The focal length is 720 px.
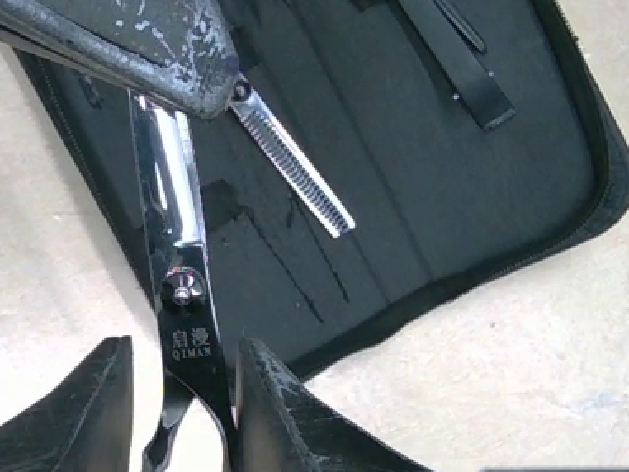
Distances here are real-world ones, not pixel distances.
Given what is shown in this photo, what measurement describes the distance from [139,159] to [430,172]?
18.3cm

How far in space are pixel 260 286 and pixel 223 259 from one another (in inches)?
0.73

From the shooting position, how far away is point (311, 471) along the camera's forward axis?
0.079 m

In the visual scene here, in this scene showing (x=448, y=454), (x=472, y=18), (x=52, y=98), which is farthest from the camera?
(x=448, y=454)

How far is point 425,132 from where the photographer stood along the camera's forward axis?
0.298m

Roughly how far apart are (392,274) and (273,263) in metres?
0.050

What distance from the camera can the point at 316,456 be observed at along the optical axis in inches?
3.33

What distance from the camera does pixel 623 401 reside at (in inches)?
13.56

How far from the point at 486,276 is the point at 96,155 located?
0.531ft

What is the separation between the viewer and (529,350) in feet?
1.087

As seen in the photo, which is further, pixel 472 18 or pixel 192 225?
pixel 472 18

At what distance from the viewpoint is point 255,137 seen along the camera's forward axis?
0.287 meters

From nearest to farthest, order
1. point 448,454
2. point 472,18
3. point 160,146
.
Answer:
1. point 160,146
2. point 472,18
3. point 448,454

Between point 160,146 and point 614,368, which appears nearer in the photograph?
point 160,146

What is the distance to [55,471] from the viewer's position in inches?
2.91

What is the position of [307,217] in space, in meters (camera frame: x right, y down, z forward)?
(-0.004, -0.008, 0.296)

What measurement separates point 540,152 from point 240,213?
11.9 cm

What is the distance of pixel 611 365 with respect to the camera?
0.342 meters

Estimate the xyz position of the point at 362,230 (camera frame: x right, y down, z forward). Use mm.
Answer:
(18, -2, 302)

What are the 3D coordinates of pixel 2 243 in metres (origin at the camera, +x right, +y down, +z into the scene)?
(-0.124, 0.003, 0.271)

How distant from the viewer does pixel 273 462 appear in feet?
0.298

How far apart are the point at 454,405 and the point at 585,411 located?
0.061 m

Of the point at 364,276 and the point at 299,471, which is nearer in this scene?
the point at 299,471
